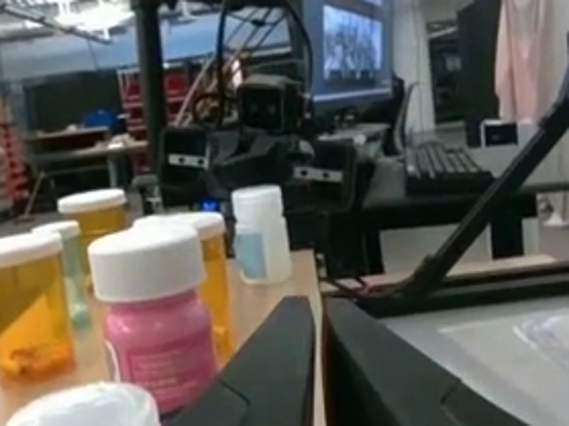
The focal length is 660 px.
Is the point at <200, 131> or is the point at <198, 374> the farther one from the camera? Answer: the point at <200, 131>
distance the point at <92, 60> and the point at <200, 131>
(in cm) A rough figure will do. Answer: approx. 430 cm
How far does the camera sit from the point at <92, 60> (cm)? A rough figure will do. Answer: approx. 455 cm
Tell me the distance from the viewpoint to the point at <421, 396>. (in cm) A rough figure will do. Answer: approx. 7 cm
